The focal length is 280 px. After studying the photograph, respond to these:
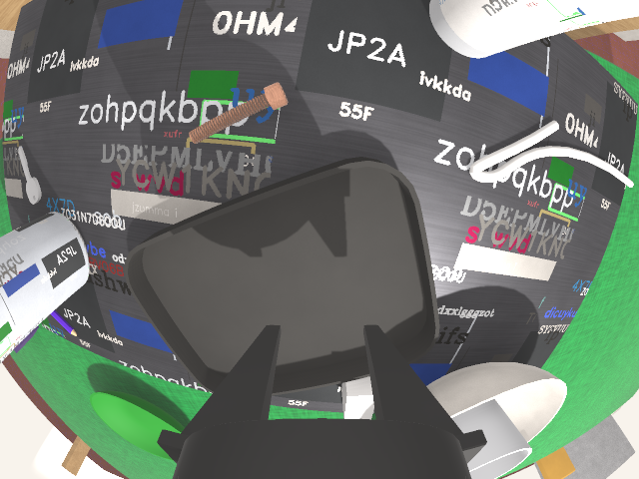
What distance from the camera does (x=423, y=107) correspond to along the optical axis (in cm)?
12.6

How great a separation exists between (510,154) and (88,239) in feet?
0.94

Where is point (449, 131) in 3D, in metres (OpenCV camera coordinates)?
(0.071, -0.059, 0.130)

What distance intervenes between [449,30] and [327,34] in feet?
0.20

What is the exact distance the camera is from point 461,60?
0.11 m

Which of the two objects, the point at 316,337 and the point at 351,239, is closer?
the point at 351,239

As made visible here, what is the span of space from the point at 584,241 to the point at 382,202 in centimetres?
18.9

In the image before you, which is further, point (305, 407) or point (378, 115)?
point (305, 407)

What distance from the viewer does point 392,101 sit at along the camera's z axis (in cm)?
12.5

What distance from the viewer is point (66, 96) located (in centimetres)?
11.4

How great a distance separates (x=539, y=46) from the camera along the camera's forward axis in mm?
104

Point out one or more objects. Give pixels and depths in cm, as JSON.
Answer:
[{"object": "cup", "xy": [496, 438], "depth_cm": 12.6}, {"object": "bowl", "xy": [135, 419], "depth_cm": 24.5}, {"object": "bolt", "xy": [241, 112], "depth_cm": 11.8}, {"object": "tray", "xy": [294, 276], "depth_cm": 15.9}, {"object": "can", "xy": [38, 274], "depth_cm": 10.5}, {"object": "key", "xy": [31, 182], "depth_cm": 13.2}]

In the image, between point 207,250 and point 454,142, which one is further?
point 207,250

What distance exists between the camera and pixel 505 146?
13.1 centimetres

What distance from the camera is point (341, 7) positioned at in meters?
0.11

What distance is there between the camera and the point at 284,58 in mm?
117

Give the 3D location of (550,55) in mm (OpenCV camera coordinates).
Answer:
(151, -120, 105)

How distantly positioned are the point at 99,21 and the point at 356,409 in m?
0.32
